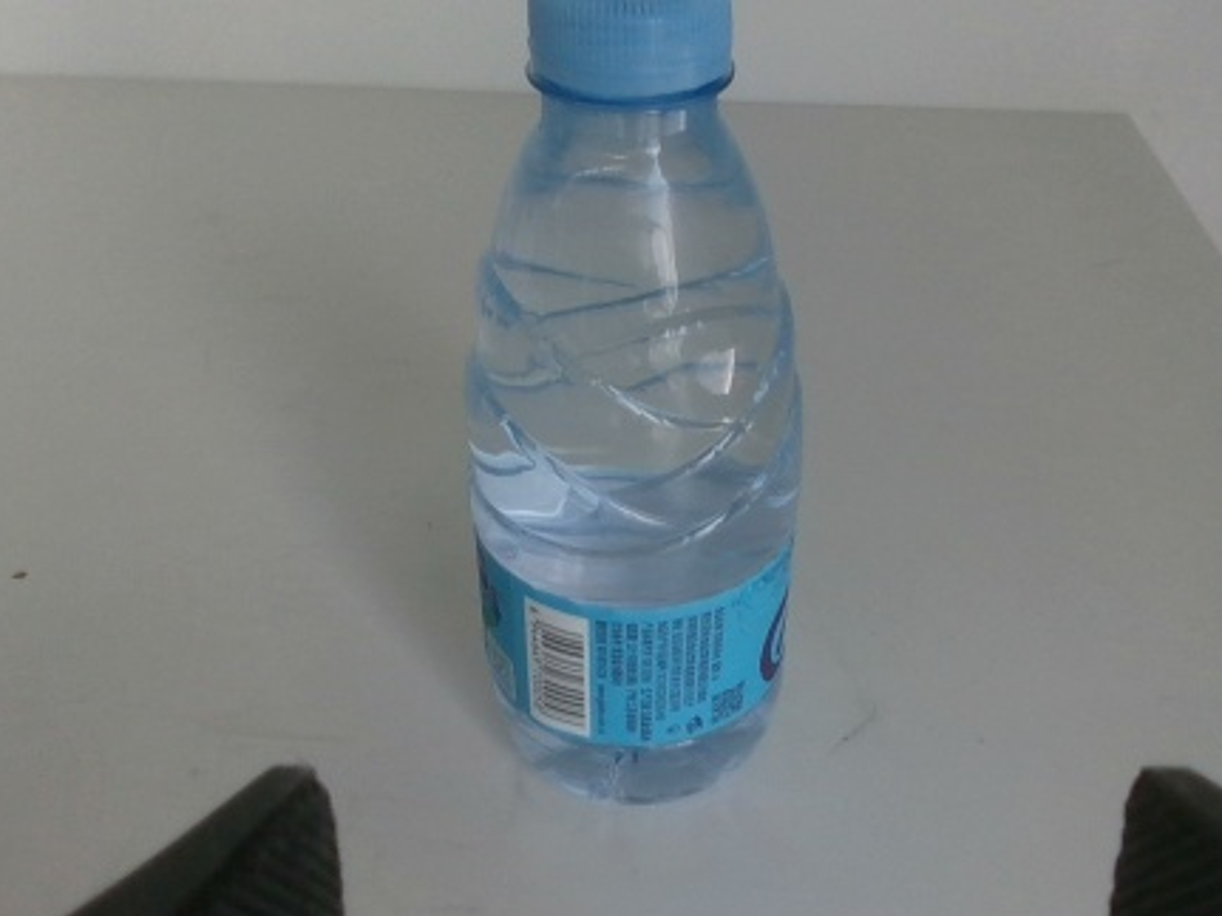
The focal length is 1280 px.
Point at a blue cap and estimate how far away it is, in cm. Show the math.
Position in the image: (613, 46)
Edges: (531, 49), (730, 49)
Size in the image = 730 - 531 = 199 px
Real size ≈ 3.0 cm
Depth = focal length × real size / size in the image = 1280 × 3.0 / 199 = 19.3 cm
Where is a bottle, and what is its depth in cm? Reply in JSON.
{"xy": [630, 378], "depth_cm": 21.6}
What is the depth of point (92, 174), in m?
0.516
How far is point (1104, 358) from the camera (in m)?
0.437
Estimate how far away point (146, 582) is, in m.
0.332
